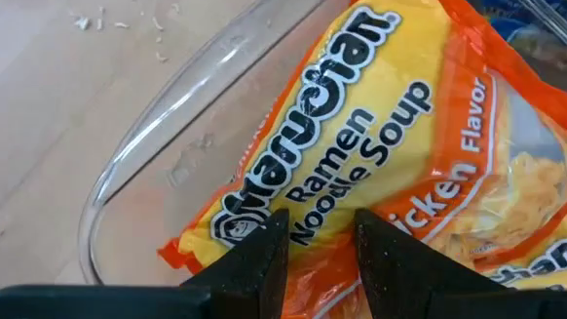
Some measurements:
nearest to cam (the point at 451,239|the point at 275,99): the point at 451,239
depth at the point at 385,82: 3.7 inches
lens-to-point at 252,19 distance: 8.0 inches
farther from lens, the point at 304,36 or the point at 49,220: the point at 304,36
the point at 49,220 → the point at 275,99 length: 5.7 inches
